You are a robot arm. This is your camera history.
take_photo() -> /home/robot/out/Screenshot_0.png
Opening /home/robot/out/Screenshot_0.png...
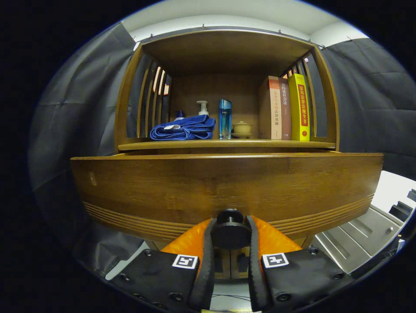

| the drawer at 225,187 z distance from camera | 0.141 m |
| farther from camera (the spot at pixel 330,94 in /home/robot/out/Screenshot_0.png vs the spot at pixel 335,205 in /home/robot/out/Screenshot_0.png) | the spot at pixel 330,94 in /home/robot/out/Screenshot_0.png |
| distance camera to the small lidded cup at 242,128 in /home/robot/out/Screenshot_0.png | 0.543 m |
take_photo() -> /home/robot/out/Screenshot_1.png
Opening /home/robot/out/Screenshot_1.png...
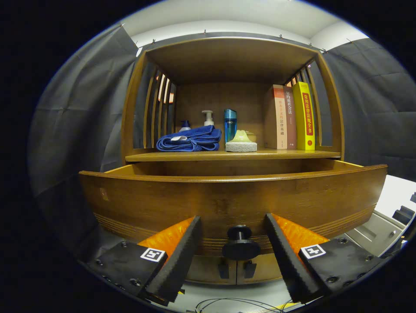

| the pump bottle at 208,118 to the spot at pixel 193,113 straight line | 0.091 m |
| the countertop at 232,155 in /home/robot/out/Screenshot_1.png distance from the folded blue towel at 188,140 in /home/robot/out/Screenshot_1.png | 0.165 m |
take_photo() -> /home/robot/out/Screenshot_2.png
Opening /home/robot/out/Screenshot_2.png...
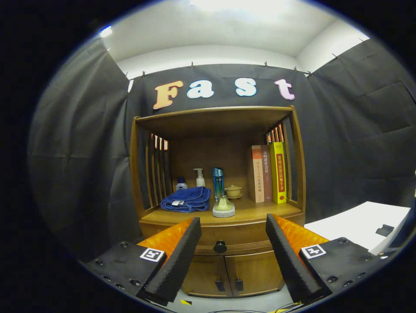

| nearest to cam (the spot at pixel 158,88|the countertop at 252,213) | the countertop at 252,213 |
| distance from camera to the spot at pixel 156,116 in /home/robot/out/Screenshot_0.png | 0.527 m |
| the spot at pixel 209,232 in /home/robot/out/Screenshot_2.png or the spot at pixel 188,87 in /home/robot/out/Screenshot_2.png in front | the spot at pixel 209,232 in /home/robot/out/Screenshot_2.png |
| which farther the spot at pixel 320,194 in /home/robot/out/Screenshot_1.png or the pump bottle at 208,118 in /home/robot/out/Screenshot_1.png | the pump bottle at 208,118 in /home/robot/out/Screenshot_1.png |
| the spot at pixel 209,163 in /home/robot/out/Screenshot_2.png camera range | 0.778 m |
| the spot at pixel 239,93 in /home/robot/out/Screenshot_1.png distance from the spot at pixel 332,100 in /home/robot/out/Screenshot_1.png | 0.452 m |
